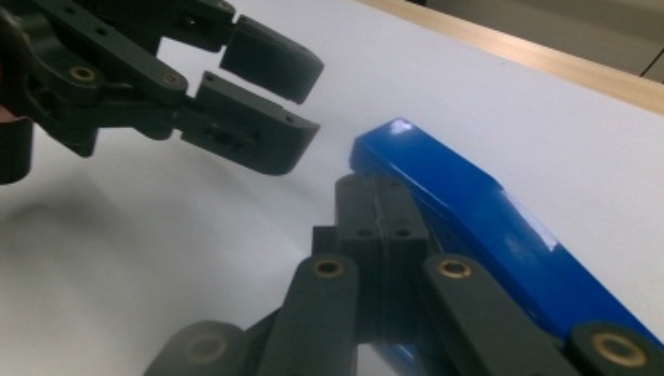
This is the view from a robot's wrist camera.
Q1. In this image, which is closer: the surface at <549, 241> or the surface at <418, 29>?
A1. The surface at <549, 241>.

Q2. In this image, which is closer: the surface at <585, 240> or the surface at <315, 117>?
A2. The surface at <585, 240>.

Q3. In this image, which is closer: the surface at <15, 161> or the surface at <465, 198>?
A3. The surface at <465, 198>.

Q4. What depth does the camera see the surface at <553, 15> at?
A4. Roughly 120.2 centimetres.

